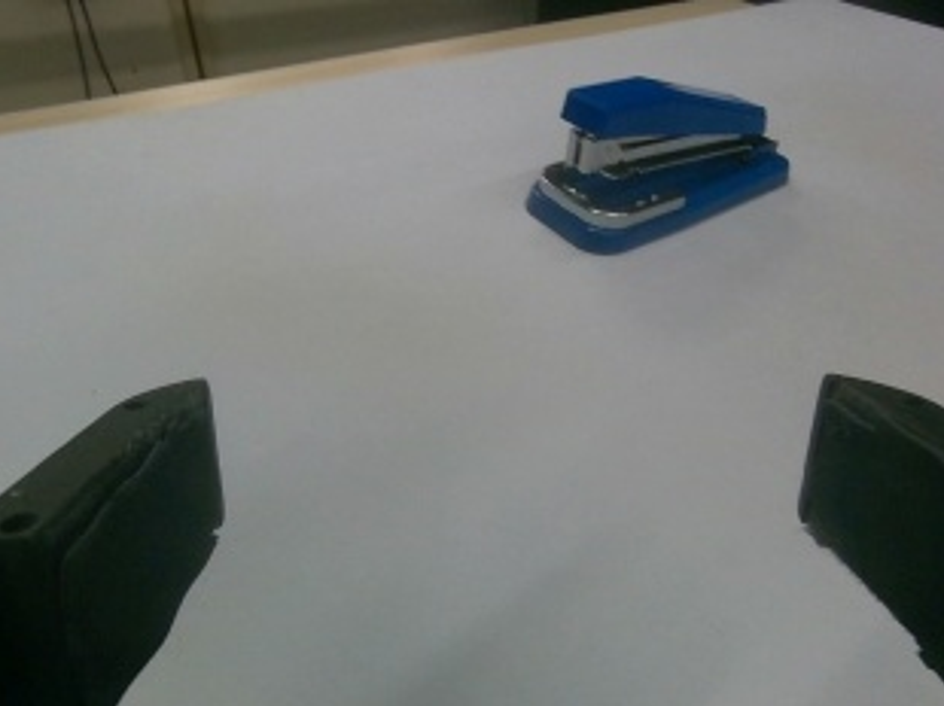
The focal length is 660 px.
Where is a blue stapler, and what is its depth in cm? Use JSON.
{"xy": [671, 153], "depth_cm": 29.3}
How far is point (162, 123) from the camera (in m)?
0.366
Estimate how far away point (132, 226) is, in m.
0.288
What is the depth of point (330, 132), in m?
0.363
